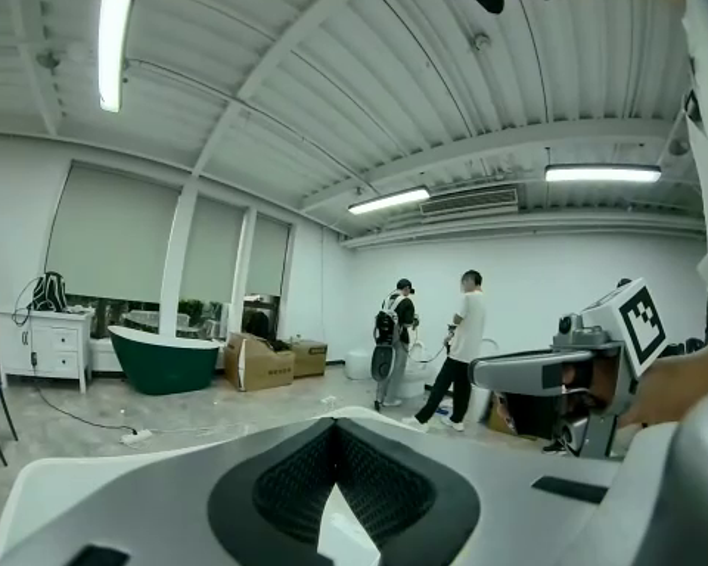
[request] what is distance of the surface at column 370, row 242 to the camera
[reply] roughly 4.073 meters
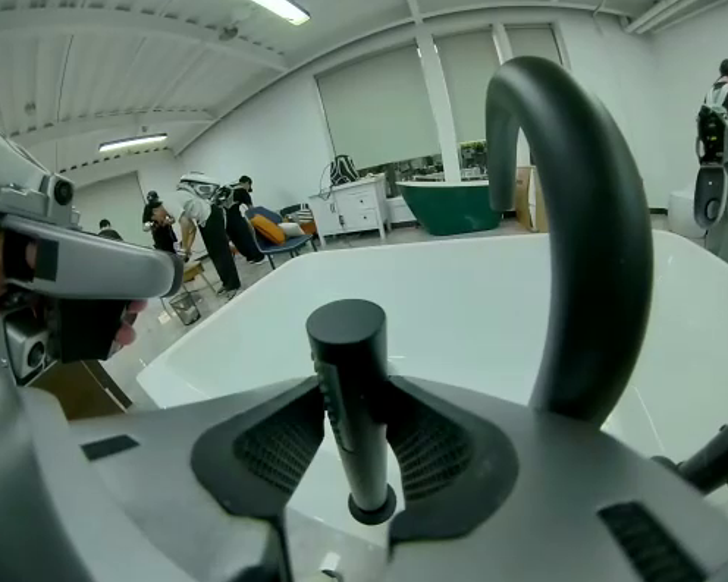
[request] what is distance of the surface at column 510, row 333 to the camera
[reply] roughly 0.683 meters
